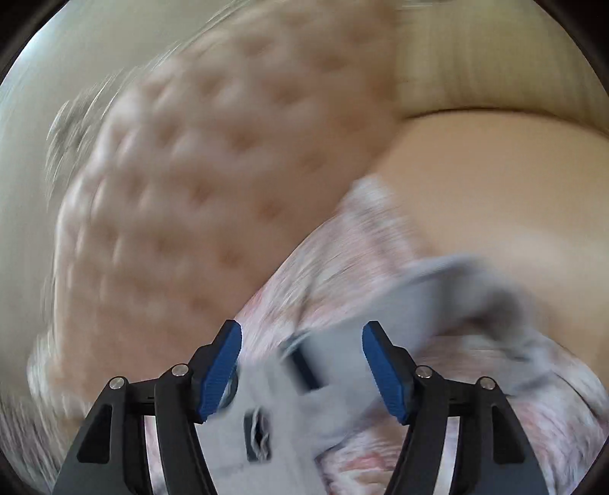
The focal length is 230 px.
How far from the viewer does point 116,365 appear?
0.52m

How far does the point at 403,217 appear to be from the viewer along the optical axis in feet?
0.96

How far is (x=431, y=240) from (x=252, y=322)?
299 millimetres

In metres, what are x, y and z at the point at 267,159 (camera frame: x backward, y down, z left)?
(-0.430, -0.201, 0.065)

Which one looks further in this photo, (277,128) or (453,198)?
(277,128)

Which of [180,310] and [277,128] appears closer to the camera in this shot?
[277,128]

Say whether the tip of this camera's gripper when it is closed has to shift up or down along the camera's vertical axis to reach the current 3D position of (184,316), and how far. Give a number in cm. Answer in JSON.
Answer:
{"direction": "down", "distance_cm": 9.6}

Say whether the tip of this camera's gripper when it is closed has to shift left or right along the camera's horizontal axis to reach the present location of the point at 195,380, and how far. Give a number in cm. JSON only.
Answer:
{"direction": "left", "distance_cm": 3.9}

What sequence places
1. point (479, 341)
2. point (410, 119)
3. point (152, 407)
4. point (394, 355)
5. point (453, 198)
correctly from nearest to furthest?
point (152, 407) → point (394, 355) → point (479, 341) → point (453, 198) → point (410, 119)

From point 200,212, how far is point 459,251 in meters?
0.44

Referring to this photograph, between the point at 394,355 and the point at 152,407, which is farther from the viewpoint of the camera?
the point at 394,355

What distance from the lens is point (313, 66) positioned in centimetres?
36.9

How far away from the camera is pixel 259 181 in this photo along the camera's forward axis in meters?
0.44

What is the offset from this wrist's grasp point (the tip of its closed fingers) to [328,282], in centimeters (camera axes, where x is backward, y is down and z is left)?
(-18.2, -0.9, -3.5)

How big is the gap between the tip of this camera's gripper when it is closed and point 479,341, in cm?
14.1

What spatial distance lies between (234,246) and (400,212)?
1.090ft

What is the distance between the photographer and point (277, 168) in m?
0.44

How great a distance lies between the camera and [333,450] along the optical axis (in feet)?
0.51

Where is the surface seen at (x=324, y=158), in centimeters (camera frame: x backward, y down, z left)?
(-45.3, -21.4, -4.9)

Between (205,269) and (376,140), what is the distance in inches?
18.63

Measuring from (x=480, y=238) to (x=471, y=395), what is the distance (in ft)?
0.64

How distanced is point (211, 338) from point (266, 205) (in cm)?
35.8

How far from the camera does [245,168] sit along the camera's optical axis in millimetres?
427

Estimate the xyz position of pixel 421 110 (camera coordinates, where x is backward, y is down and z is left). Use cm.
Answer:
(-37.4, -32.1, -25.7)

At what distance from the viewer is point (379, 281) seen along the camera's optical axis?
0.814ft

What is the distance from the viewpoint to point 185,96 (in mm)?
353

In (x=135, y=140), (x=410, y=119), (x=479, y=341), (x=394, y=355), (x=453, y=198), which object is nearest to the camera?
(x=394, y=355)
